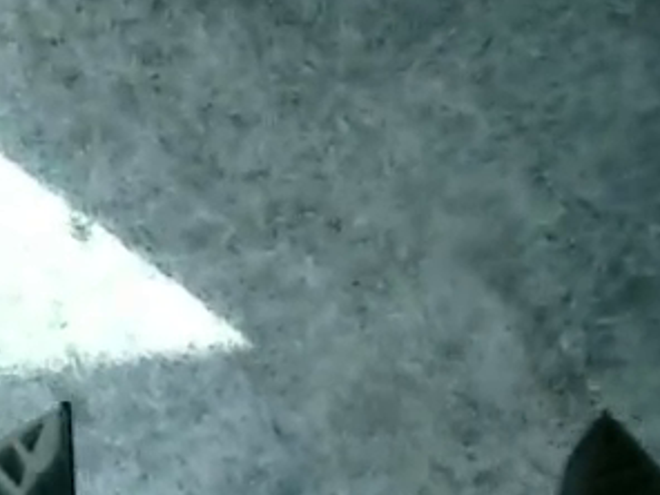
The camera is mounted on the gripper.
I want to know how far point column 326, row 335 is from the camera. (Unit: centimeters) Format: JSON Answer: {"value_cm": 19.9}
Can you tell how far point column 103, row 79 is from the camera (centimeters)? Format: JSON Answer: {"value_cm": 18.3}
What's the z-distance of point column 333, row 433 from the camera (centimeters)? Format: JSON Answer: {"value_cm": 20.5}
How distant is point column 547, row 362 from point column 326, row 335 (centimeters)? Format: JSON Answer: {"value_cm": 4.4}
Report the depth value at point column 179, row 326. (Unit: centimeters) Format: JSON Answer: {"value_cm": 19.6}
